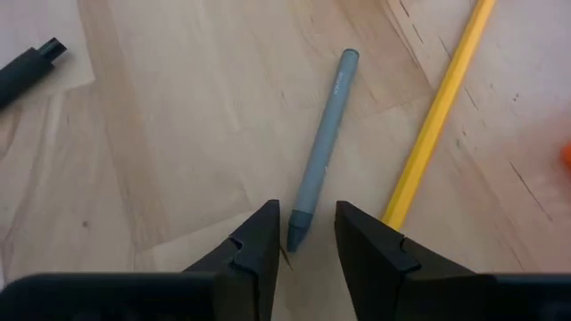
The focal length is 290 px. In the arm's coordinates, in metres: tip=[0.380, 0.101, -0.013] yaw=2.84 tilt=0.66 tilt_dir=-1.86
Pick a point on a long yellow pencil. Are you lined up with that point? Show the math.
Long yellow pencil: at (438, 116)
Spot straight below the gripper: (311, 212)
Offset right in the picture ≈ 0.054 m
Offset up in the picture ≈ 0.040 m
Picture right, in the arm's axes = (cos(yaw), sin(yaw)) = (cos(2.84), sin(2.84)) = (-0.955, 0.297)
Picture up, in the arm's axes = (-sin(yaw), cos(yaw)) = (-0.297, -0.955)
Move = offset right × picture right + offset up × picture up = 0.054 × (-0.955, 0.297) + 0.040 × (-0.297, -0.955) = (-0.063, -0.022) m
New position = tip + move = (0.380, 0.101) + (-0.063, -0.022) = (0.317, 0.079) m
Distance to move = √((-0.063)² + (-0.022)²) = 0.067 m
Lined up (within 0.02 m)? 0.067 ≥ 0.02, so no
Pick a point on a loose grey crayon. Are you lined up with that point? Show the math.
Loose grey crayon: at (322, 142)
Spot straight below the gripper: (311, 212)
Offset right in the picture ≈ 0.006 m
Offset up in the picture ≈ 0.029 m
Picture right, in the arm's axes = (cos(yaw), sin(yaw)) = (cos(2.84), sin(2.84)) = (-0.955, 0.297)
Picture up, in the arm's axes = (-sin(yaw), cos(yaw)) = (-0.297, -0.955)
Move = offset right × picture right + offset up × picture up = 0.006 × (-0.955, 0.297) + 0.029 × (-0.297, -0.955) = (-0.014, -0.026) m
New position = tip + move = (0.380, 0.101) + (-0.014, -0.026) = (0.366, 0.075) m
Distance to move = √((-0.014)² + (-0.026)²) = 0.030 m
Lined up (within 0.02 m)? 0.030 ≥ 0.02, so no
